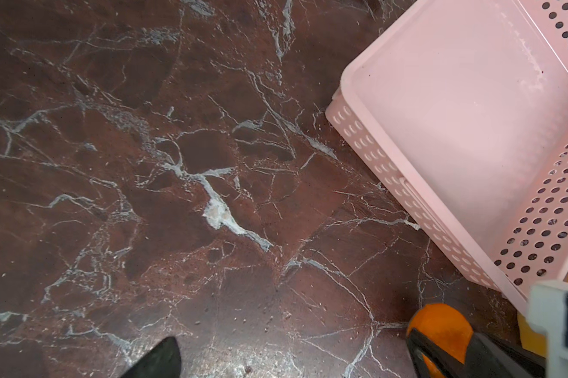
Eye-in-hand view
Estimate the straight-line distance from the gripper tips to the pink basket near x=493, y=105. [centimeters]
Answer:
36.1cm
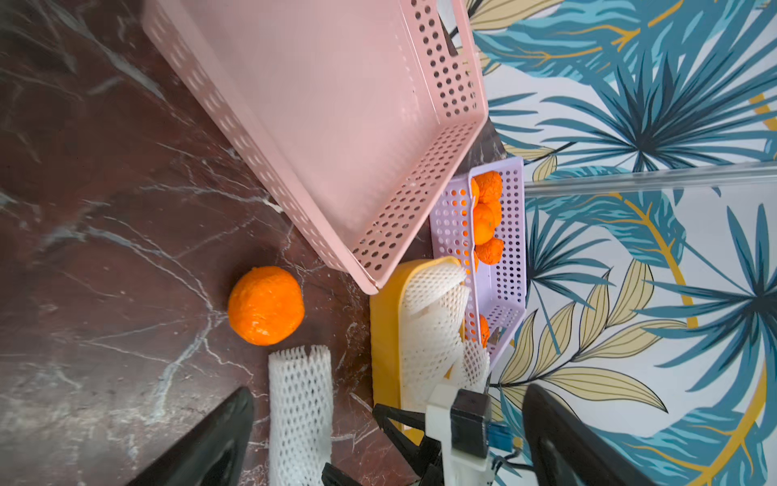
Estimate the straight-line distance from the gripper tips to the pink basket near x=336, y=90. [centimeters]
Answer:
30.5cm
